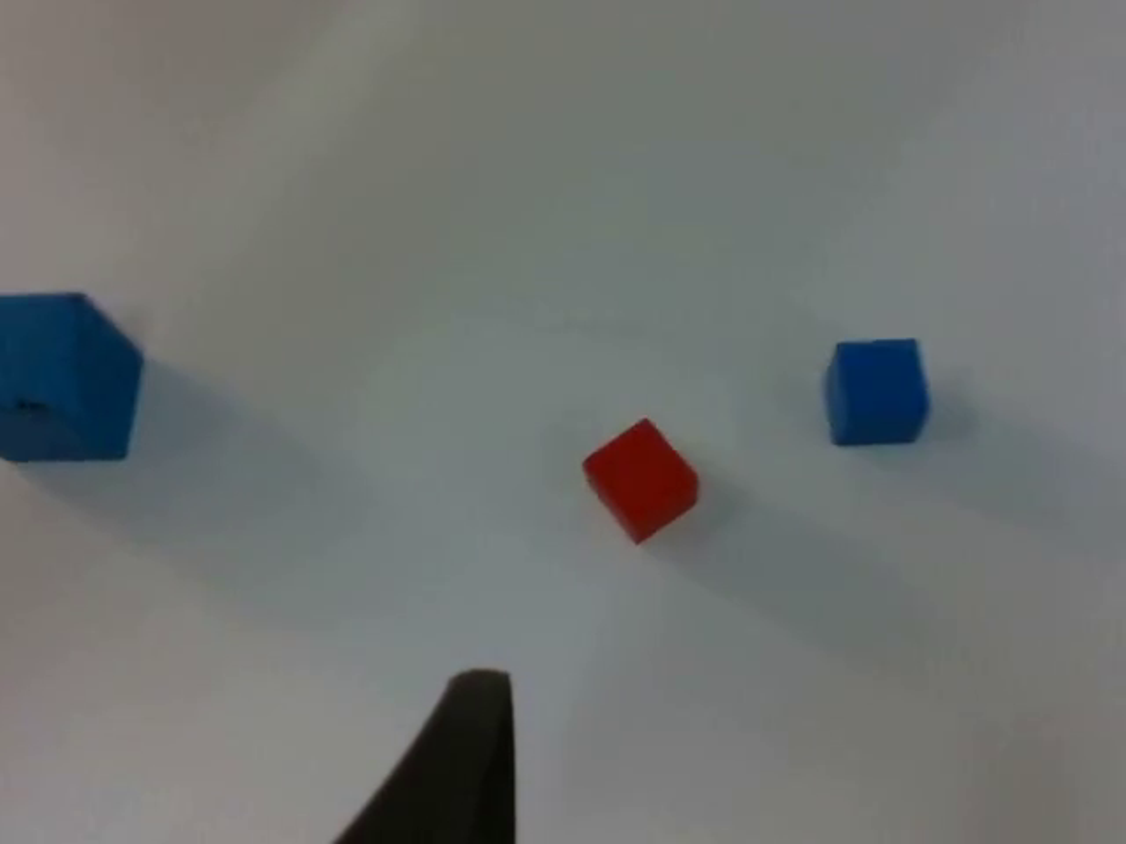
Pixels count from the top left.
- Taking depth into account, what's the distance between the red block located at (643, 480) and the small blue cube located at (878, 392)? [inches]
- Straight line: 3 in.
